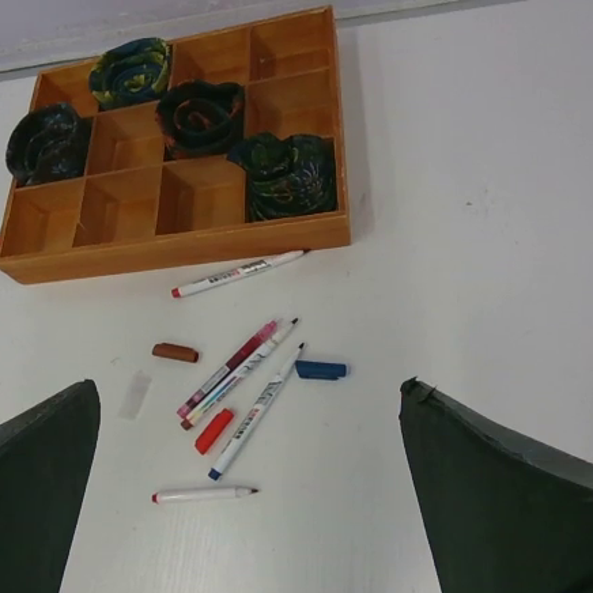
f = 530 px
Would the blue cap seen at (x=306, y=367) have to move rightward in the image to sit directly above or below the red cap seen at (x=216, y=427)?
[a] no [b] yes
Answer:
a
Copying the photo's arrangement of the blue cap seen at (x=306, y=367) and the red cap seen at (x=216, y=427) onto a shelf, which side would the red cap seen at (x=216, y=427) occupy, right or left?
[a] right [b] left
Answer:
b
